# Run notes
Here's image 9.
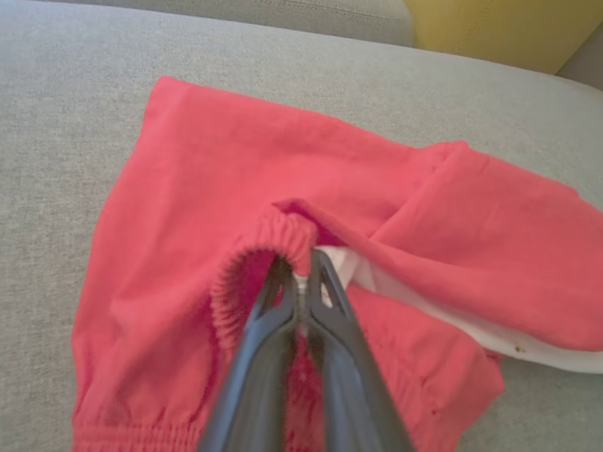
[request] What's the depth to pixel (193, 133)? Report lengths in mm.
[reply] 163 millimetres
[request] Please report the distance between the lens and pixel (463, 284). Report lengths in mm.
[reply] 139 millimetres
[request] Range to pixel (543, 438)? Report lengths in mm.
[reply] 166 millimetres
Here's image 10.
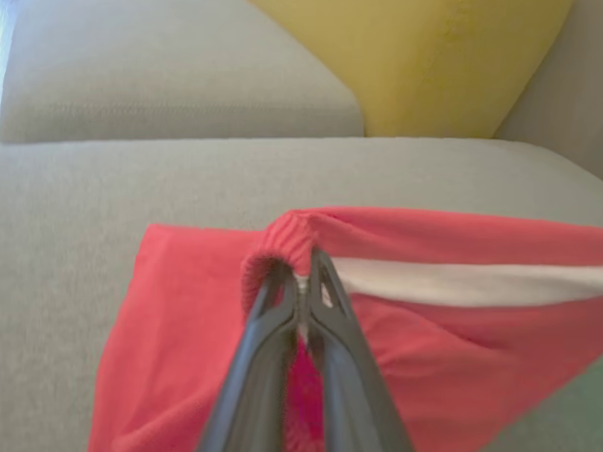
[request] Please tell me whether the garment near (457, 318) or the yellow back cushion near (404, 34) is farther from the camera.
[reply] The yellow back cushion
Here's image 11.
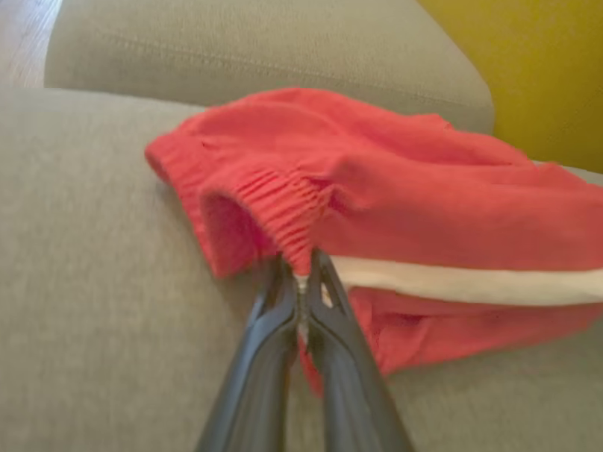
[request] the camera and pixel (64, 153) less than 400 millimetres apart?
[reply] Yes
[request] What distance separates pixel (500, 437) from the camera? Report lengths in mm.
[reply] 138 millimetres
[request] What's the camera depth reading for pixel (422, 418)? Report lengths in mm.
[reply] 134 millimetres
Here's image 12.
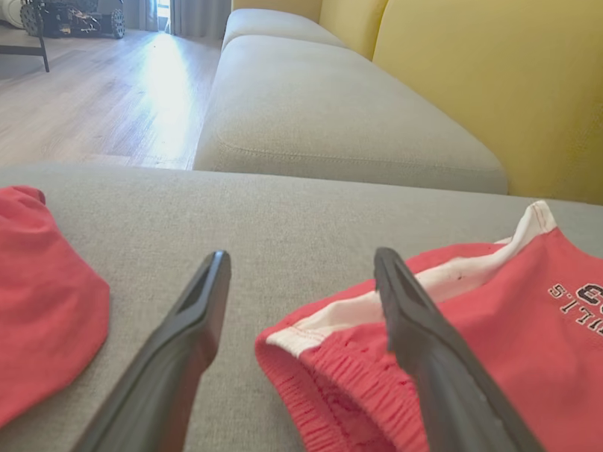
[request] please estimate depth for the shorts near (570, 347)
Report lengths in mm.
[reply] 211 millimetres
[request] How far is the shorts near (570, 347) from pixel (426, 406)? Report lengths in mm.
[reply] 196 millimetres
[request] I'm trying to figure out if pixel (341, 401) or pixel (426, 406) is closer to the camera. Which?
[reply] Pixel (426, 406)
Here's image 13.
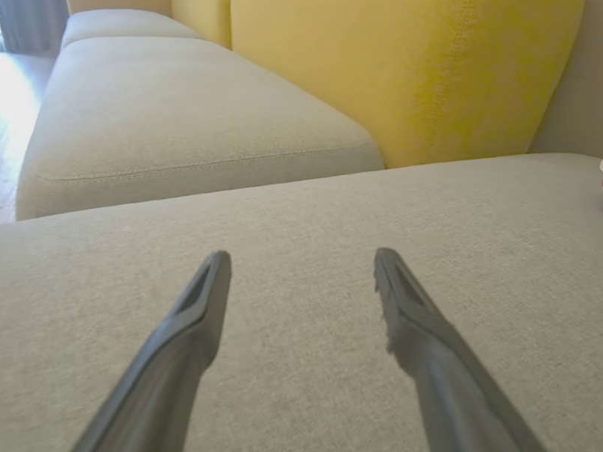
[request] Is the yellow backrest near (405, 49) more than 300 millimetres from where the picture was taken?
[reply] Yes
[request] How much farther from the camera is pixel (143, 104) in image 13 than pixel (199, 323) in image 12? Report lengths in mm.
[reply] 527 millimetres
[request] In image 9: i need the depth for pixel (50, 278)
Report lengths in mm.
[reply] 140 millimetres
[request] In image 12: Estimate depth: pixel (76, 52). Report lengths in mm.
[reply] 2303 millimetres
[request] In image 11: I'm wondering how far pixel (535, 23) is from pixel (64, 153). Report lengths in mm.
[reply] 583 millimetres
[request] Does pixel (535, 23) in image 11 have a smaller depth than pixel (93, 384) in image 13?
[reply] No
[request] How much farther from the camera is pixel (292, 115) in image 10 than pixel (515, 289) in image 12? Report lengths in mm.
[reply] 367 millimetres
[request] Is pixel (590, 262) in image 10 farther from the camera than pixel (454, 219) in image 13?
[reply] No
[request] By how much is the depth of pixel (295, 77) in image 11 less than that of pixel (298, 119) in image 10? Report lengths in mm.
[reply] 217 millimetres
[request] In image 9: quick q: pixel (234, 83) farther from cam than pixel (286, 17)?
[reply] No
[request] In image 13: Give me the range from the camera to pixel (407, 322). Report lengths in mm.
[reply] 79 millimetres
